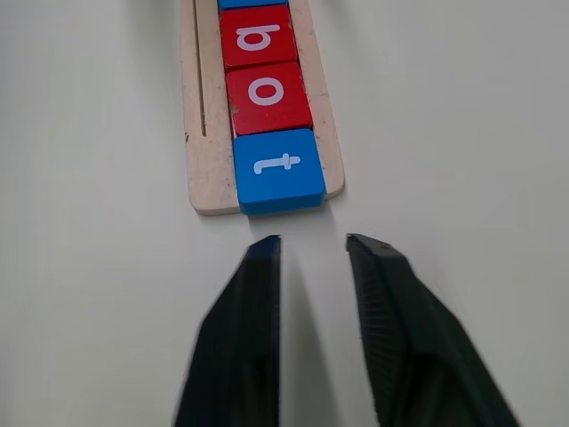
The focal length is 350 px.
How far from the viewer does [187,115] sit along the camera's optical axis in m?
0.138

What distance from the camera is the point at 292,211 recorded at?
0.134 m

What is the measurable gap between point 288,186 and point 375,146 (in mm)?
44

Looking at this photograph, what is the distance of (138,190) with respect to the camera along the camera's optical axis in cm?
13.5

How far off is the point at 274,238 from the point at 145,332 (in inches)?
2.35

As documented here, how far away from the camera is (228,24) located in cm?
14.8

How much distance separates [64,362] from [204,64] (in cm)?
12.3

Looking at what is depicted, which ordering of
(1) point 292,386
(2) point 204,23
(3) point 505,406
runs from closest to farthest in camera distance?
(3) point 505,406, (1) point 292,386, (2) point 204,23

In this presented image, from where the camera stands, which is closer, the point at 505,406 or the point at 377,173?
the point at 505,406

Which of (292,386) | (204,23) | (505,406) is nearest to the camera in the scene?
(505,406)

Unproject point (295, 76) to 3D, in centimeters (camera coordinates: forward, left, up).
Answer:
(14.0, -0.6, 5.5)

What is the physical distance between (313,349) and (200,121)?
0.309 ft

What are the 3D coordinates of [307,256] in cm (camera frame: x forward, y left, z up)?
(12.8, -1.0, -1.6)

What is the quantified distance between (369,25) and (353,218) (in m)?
0.095

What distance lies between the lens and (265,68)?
14.0cm

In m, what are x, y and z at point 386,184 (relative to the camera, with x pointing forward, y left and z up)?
(0.137, -0.041, 0.011)

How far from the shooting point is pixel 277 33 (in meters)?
0.147

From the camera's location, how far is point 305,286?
12.5 cm

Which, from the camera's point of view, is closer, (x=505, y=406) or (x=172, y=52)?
(x=505, y=406)

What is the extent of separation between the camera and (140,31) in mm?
159

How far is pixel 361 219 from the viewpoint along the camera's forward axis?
133 millimetres

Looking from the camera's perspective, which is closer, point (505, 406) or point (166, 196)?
point (505, 406)

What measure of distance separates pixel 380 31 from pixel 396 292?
0.137 metres
